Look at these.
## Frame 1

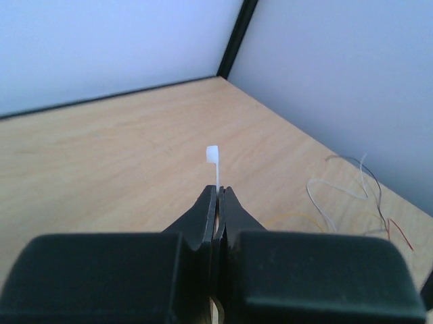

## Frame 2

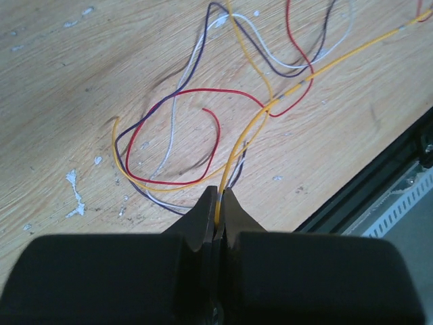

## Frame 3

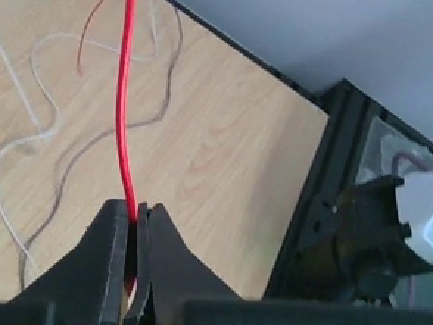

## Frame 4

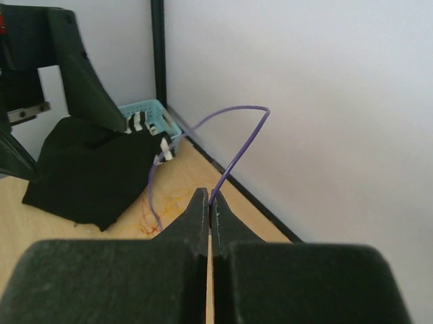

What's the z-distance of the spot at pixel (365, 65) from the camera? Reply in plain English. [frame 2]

About 30.5 cm.

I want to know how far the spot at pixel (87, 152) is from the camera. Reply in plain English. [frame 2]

I'd say 21.2 cm.

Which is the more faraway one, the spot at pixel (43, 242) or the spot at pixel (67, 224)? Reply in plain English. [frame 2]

Farther: the spot at pixel (67, 224)

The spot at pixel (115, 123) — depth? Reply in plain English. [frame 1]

I'd say 43.8 cm.

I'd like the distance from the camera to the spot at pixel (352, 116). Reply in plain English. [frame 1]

It's 65.5 cm away.

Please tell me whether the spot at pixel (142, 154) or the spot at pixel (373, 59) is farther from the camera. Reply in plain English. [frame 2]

Probably the spot at pixel (373, 59).

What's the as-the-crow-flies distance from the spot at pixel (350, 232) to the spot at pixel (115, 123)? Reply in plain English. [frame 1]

About 43.0 cm apart.

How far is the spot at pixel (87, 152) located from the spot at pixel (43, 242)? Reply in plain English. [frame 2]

Estimated: 19.6 cm.

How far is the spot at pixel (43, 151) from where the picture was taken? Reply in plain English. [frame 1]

I'd estimate 34.7 cm.

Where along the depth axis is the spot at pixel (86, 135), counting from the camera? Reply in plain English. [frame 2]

20.8 cm.

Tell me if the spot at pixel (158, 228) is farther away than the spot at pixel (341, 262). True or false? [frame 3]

false

